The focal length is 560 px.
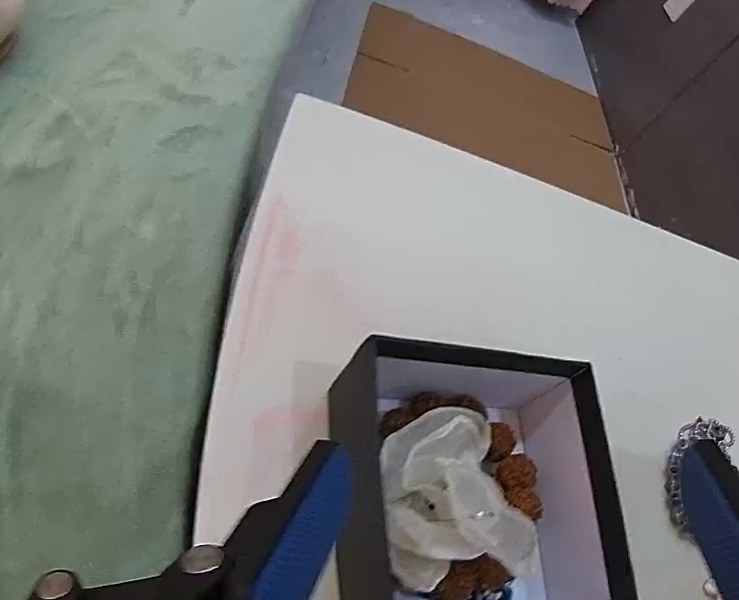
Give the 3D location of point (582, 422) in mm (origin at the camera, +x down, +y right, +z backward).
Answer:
(53, 89, -220)

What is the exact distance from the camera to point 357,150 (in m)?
0.321

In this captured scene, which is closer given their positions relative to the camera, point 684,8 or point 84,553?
point 84,553

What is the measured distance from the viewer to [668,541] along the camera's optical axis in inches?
9.99

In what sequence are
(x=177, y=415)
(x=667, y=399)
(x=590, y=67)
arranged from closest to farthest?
(x=177, y=415) → (x=667, y=399) → (x=590, y=67)

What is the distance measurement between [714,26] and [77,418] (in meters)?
1.322

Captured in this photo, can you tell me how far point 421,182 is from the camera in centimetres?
32.7

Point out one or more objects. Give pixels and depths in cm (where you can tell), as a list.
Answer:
- black box (604, 486): 20.2 cm
- brown beaded bracelet (507, 471)
- pale gauzy pouch (449, 495): 19.7 cm
- white table (507, 259): 32.0 cm
- green bed (57, 177): 24.5 cm

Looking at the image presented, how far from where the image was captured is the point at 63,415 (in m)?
0.199

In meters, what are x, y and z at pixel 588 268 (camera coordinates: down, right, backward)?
(-0.021, 0.142, -0.341)

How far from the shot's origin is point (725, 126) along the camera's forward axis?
0.886 meters

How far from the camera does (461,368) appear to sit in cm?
22.0

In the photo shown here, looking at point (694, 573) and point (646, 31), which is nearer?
point (694, 573)

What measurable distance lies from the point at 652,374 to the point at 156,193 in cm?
30.6

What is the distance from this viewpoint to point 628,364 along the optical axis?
0.312 m

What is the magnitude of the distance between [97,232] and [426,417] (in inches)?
6.85

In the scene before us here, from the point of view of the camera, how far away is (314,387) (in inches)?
9.50

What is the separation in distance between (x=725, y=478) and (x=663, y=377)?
0.270m
